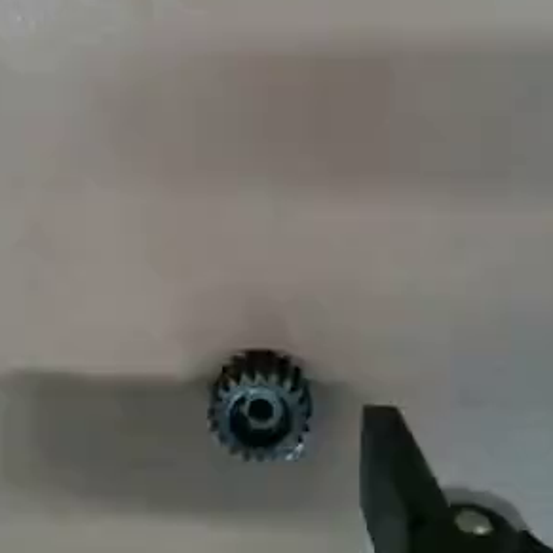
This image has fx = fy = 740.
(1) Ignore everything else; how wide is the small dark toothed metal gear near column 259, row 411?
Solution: Approx. 2.1 cm
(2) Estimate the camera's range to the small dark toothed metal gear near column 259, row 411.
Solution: Approx. 15.6 cm
